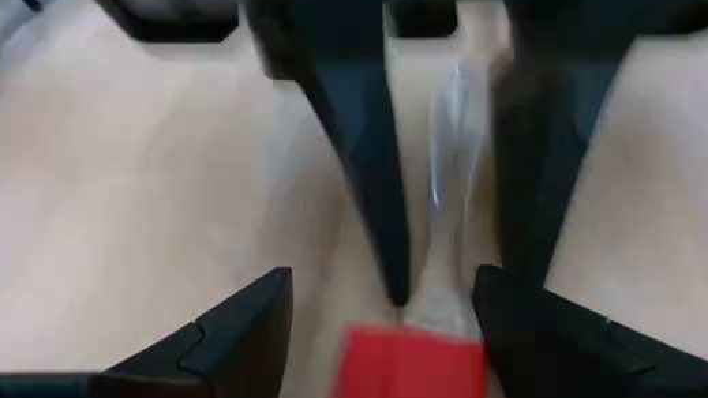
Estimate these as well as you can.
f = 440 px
From the viewpoint of this photo, pixel <403, 83> is 6.5 inches away.
Pixel <469, 47> is at a depth of 6.8 inches.
Straight-line distance, pixel <403, 83> to pixel <261, 322>: 4.6 inches.
Measured in 3D, the distance from pixel <220, 308> to pixel <469, 47> is 5.5 inches.
The actual distance between pixel <622, 311> and pixel <603, 233> is close to 0.8 inches.
Pixel <220, 308> sits 3.1 inches from the camera.
Of the pair pixel <261, 322> and pixel <603, 233>, the one farther out is pixel <603, 233>.
Of the two, pixel <454, 109> and pixel <622, 311>, the farther is pixel <454, 109>.
